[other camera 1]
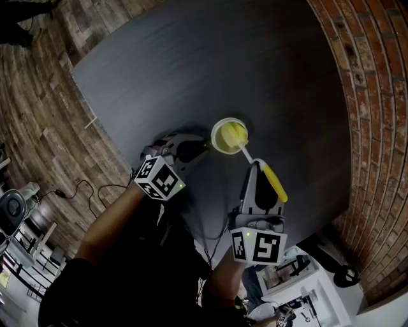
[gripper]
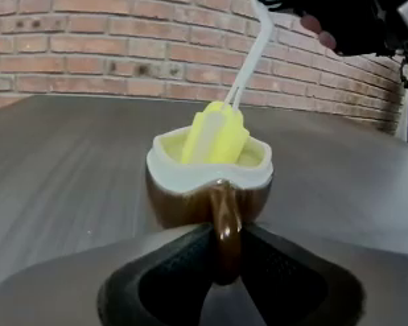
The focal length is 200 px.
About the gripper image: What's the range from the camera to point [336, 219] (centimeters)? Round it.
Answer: 18 cm.
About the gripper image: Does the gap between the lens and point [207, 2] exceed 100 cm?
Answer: No.
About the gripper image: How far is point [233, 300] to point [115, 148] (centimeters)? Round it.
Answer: 24 cm.
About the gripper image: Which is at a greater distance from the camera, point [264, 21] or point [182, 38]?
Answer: Point [182, 38].
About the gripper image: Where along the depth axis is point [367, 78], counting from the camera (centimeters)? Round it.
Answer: 73 cm.
